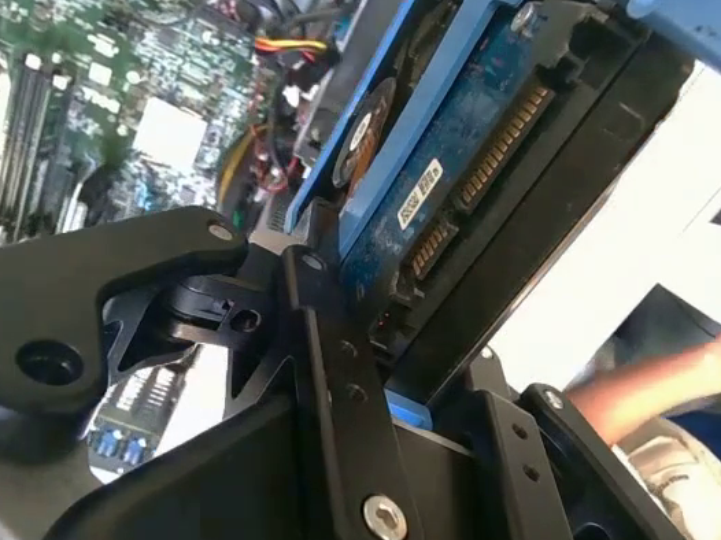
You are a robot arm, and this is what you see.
Determine whether pixel 576,156 or the forearm seen at 676,366 is closer to the camera.
Pixel 576,156.
In terms of depth, which comes first from the camera: pixel 575,139 or pixel 550,369?
Pixel 575,139.
Report the point-to-point distance between the forearm seen at 676,366 and pixel 288,481.
~85 centimetres.
pixel 107,144 further than 100 centimetres from cam
No.
which is deeper pixel 288,481 or pixel 204,37
Pixel 204,37.
what's the real distance pixel 204,37 to pixel 654,104
~39 centimetres.
How far from pixel 107,144 is pixel 576,156?
~43 centimetres.
